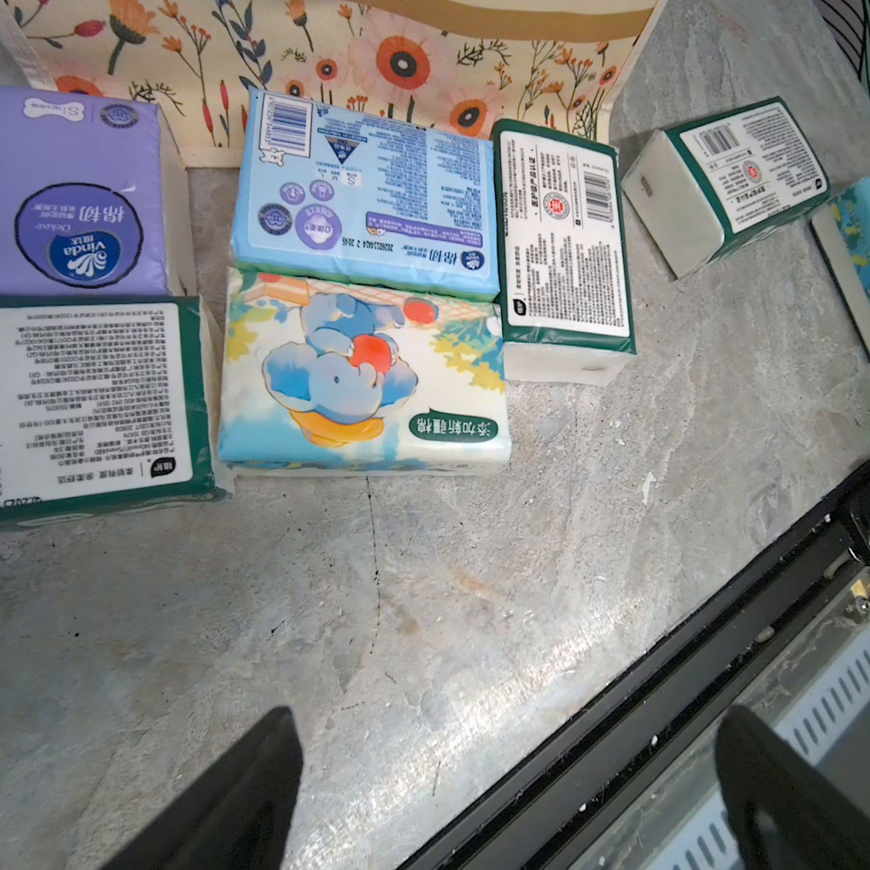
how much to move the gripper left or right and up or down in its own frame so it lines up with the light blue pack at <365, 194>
It's 76 millimetres left and 82 millimetres up.

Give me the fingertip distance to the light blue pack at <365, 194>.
Estimated at 254 millimetres.

